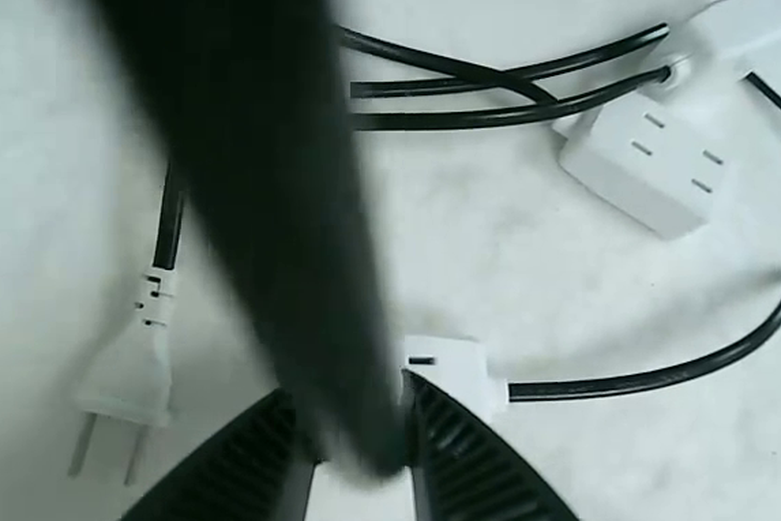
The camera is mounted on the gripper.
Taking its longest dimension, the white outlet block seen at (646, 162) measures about 1.9 inches.
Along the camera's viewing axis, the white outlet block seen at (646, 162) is 7.5 inches out.
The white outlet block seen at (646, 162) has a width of 1.3 inches.
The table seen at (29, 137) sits 7.0 inches from the camera.
